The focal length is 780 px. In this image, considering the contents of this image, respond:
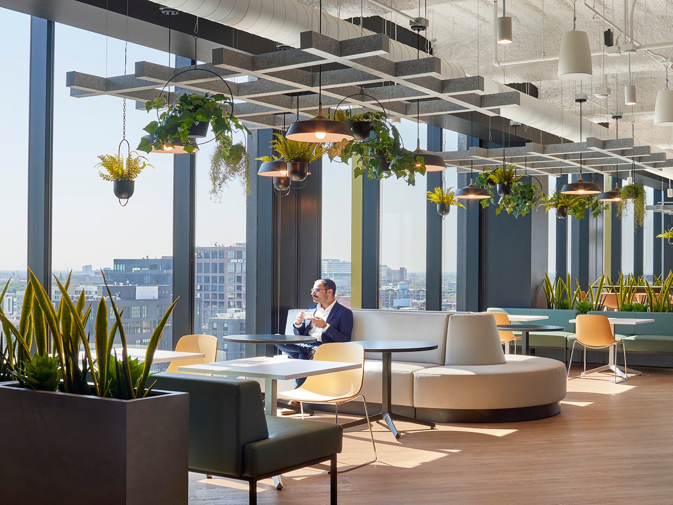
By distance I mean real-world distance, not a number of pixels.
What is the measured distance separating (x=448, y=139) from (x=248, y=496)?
740 cm

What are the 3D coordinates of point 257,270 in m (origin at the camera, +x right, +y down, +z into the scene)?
(-0.76, 0.18, 7.64)

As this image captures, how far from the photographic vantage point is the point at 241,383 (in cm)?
340

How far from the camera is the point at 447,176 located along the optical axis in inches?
424

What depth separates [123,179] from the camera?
205 inches

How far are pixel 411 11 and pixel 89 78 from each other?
2.94m

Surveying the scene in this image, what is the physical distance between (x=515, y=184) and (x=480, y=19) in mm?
2474

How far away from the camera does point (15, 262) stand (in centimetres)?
567

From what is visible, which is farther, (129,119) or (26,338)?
(129,119)

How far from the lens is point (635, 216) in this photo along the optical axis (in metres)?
10.2

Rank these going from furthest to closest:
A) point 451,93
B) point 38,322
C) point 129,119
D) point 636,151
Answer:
point 636,151, point 129,119, point 451,93, point 38,322

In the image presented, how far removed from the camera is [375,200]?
9.25 metres

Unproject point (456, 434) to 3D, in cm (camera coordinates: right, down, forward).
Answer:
(87, 132, 562)

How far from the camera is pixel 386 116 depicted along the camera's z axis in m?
5.62

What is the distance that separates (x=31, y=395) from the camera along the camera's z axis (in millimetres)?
3324

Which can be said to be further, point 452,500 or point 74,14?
point 74,14

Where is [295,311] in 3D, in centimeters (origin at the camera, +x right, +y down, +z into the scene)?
(-38, 56, 741)

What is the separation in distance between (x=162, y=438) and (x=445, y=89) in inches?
116

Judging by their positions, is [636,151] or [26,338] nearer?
[26,338]

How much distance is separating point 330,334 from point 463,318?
3.88 feet

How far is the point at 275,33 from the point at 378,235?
4830 millimetres

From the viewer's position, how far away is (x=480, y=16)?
22.3ft

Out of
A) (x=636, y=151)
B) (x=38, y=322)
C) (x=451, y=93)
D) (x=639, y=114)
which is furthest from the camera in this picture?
(x=639, y=114)
